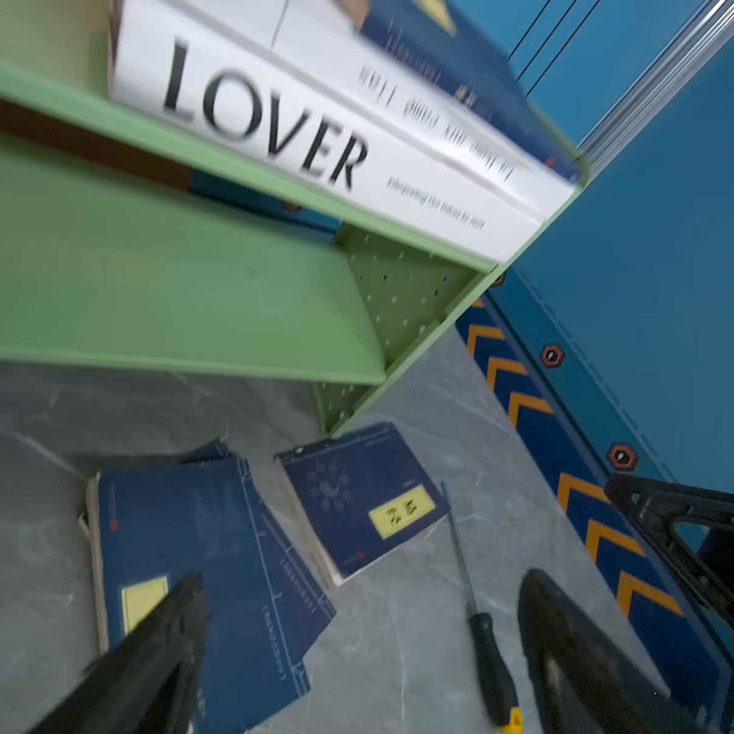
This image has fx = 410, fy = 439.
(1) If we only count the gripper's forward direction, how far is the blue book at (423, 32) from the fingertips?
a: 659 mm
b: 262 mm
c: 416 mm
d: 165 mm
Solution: d
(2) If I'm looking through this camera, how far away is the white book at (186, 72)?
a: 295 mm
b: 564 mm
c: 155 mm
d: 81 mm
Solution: c
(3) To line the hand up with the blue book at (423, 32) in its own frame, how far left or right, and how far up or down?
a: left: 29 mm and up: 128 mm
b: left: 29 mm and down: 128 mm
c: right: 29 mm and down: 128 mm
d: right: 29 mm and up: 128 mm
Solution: d
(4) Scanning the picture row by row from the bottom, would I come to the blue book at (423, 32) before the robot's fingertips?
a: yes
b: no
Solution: b
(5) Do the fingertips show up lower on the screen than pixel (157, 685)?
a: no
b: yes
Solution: a
